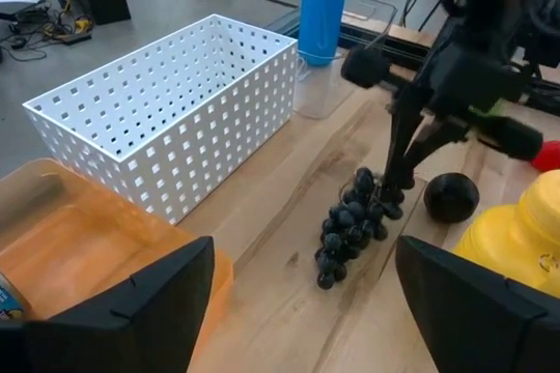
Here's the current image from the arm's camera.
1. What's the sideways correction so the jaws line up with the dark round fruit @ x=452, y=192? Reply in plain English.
The left/right displacement of the dark round fruit @ x=452, y=192 relative to the tool tip is 18.2 centimeters right.
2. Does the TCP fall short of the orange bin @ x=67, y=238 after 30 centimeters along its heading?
No.
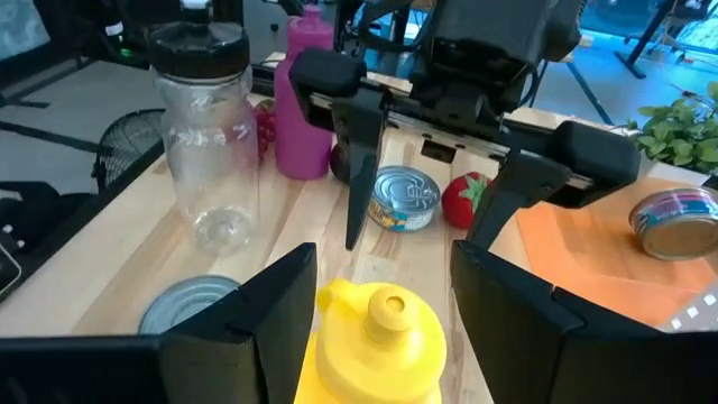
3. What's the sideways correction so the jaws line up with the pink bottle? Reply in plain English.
The left/right displacement of the pink bottle relative to the tool tip is 7.5 centimeters left.
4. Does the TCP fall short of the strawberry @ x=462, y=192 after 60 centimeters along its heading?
No.
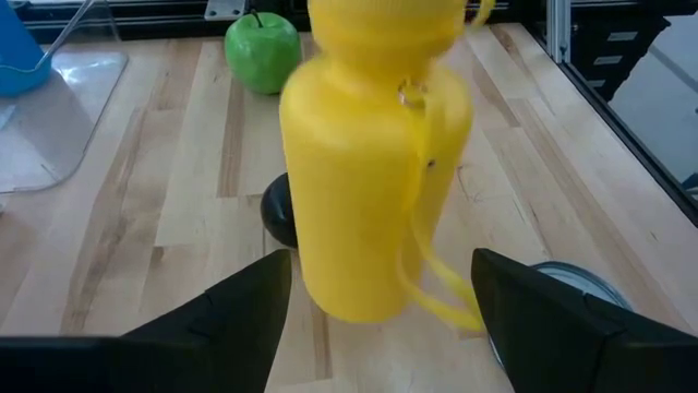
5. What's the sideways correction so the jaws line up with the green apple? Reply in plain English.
The left/right displacement of the green apple relative to the tool tip is 9.8 centimeters left.
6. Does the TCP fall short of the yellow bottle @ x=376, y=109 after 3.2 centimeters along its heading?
No.
